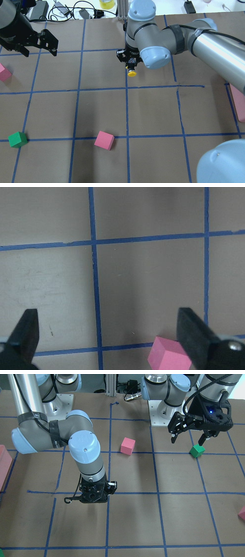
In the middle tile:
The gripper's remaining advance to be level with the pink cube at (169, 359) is 10 inches.
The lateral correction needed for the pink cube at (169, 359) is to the right.
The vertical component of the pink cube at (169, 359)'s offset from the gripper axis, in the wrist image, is 9 inches down.
